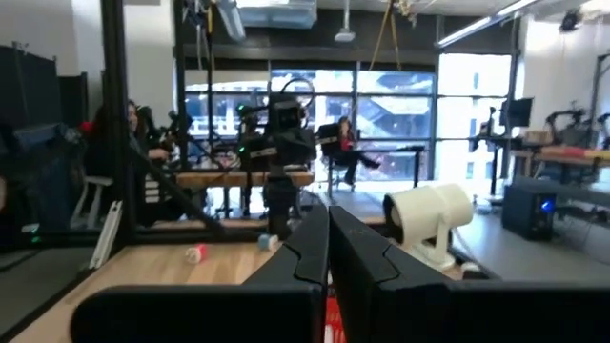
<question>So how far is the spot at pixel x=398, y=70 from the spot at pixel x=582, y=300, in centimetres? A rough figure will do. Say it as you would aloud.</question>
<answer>four hundred seventy centimetres</answer>
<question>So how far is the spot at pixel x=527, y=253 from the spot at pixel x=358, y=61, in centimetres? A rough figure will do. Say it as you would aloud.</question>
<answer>three hundred centimetres</answer>
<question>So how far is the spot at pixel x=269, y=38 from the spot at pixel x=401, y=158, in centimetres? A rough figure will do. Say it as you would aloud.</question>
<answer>two hundred forty-seven centimetres</answer>
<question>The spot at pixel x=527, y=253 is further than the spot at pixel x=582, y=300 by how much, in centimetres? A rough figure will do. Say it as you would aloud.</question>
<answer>two hundred fifty-five centimetres</answer>
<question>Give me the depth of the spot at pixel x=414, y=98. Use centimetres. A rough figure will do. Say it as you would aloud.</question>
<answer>four hundred thirty-eight centimetres</answer>
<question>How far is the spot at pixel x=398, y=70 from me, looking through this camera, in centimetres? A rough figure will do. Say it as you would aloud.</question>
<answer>four hundred thirty-three centimetres</answer>
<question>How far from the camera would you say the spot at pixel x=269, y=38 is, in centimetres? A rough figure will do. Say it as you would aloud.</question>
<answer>four hundred nineteen centimetres</answer>
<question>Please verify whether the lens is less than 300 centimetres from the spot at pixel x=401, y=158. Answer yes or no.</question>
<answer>no</answer>
